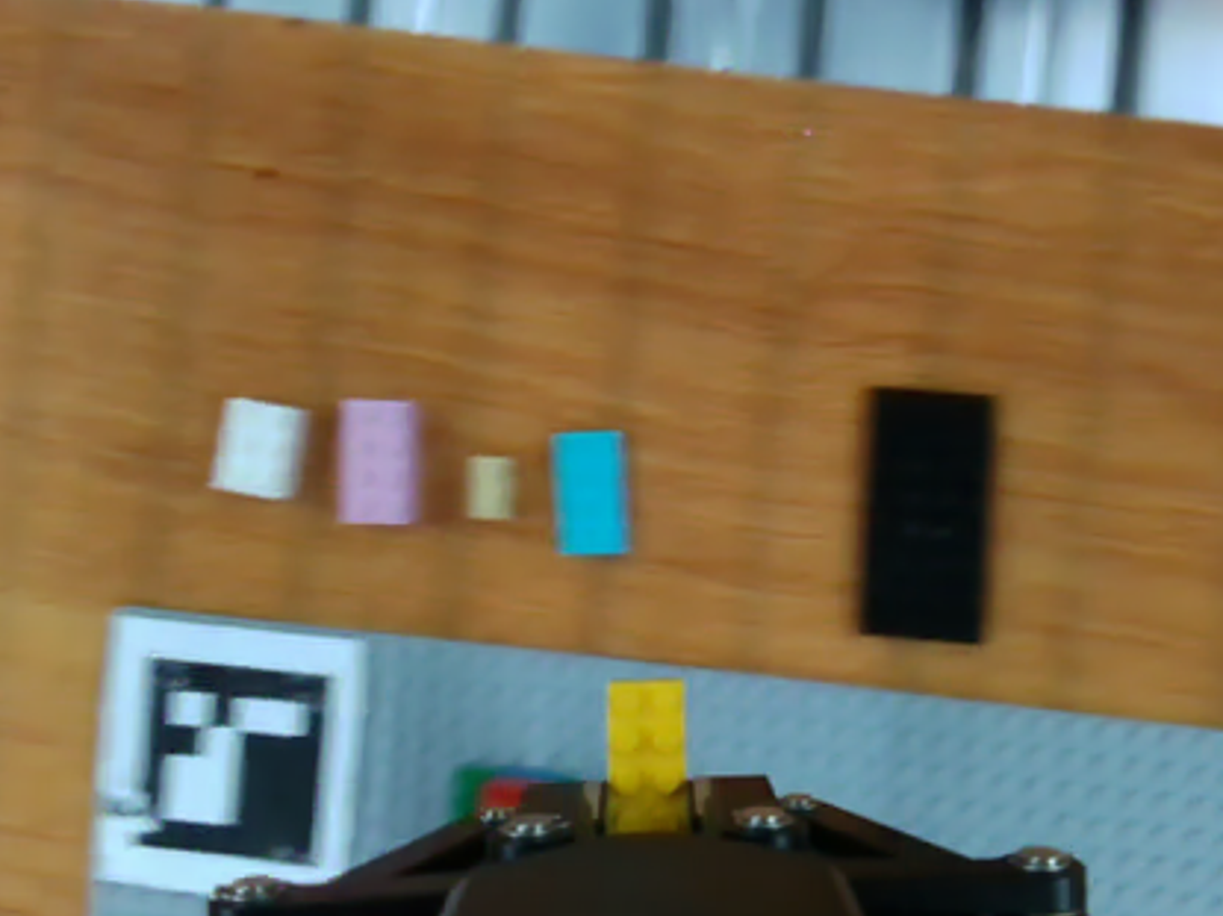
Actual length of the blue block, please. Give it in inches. 1.2 in
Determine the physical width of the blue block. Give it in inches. 0.7 in
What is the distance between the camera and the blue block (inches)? 13.6 in
